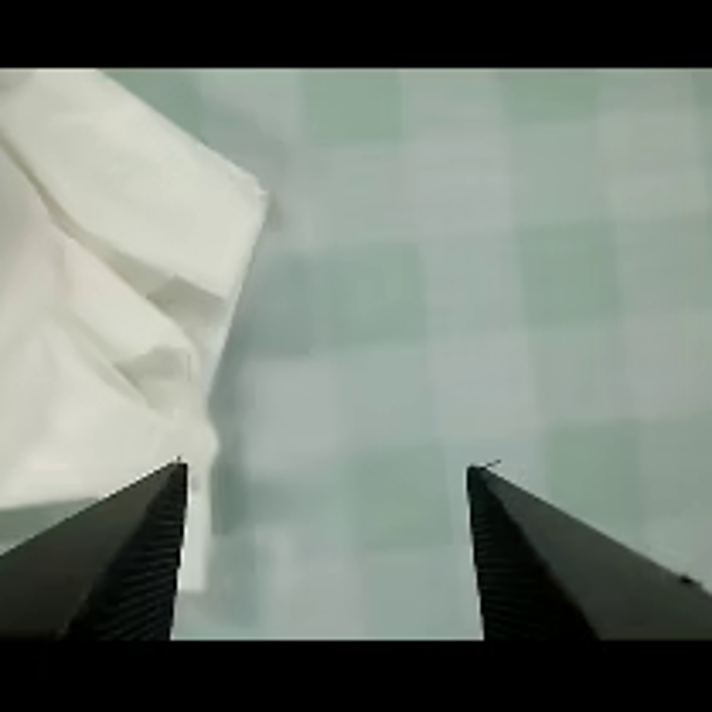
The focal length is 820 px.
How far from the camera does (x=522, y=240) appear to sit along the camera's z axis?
1.049 feet

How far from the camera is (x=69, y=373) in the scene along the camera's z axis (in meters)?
0.257

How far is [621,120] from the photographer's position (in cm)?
32.1

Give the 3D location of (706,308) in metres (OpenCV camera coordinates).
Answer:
(0.137, -0.019, 0.323)

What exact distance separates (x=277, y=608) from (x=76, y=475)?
0.101m

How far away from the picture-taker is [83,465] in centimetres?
25.6

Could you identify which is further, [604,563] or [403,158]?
[403,158]

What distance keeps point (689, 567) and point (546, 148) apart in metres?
0.172

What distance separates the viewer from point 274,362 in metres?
0.315

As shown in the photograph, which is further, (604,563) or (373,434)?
(373,434)

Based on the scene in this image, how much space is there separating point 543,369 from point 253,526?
0.127 m

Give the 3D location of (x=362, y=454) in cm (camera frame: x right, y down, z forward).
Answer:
(0.3, 3.8, 31.6)

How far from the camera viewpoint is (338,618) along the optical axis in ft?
1.028

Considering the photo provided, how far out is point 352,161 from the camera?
31.6 cm

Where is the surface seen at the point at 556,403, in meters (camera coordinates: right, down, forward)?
(0.078, 0.019, 0.320)

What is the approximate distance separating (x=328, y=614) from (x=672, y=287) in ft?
0.606

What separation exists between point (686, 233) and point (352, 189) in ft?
0.431

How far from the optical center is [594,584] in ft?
0.267

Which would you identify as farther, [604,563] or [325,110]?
[325,110]

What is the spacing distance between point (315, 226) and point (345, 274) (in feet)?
0.072

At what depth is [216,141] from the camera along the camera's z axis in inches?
12.34
